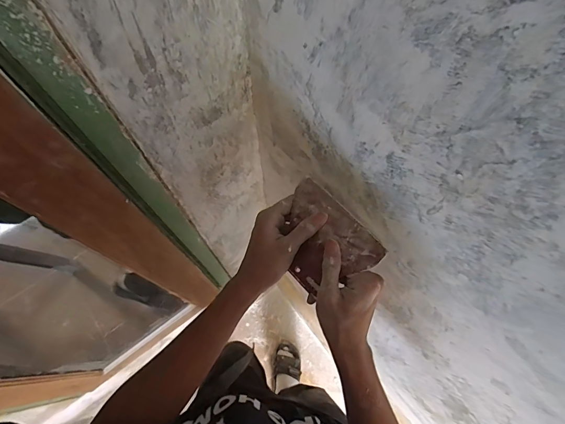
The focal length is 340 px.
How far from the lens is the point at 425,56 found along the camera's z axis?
0.587ft

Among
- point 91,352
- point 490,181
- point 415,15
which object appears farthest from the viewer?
point 91,352

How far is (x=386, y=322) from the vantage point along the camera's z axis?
0.515 m

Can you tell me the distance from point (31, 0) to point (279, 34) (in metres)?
0.167

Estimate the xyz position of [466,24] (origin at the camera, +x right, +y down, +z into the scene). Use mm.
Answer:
(81, -83, 151)

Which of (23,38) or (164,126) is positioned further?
(164,126)

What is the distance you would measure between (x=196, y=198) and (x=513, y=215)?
40.5 cm

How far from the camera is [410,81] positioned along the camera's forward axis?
19.7 centimetres

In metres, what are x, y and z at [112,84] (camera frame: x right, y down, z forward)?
(-0.137, -0.104, 0.277)

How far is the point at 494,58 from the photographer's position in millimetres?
150

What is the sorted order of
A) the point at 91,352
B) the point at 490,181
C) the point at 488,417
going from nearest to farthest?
the point at 490,181 < the point at 488,417 < the point at 91,352

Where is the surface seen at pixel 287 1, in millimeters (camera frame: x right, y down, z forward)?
(4, -152, 246)

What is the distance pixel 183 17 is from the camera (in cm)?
27.4

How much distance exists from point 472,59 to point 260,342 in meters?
1.395

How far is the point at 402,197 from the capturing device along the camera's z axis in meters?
0.273

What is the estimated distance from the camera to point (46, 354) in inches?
54.32

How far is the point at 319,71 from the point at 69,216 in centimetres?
27.9

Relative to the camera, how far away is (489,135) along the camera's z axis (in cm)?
17.5

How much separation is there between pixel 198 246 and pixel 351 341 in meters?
0.384

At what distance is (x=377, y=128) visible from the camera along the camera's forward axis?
24.7 centimetres

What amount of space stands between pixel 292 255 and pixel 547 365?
0.772 ft

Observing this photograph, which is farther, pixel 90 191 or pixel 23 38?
pixel 90 191

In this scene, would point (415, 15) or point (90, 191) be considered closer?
point (415, 15)
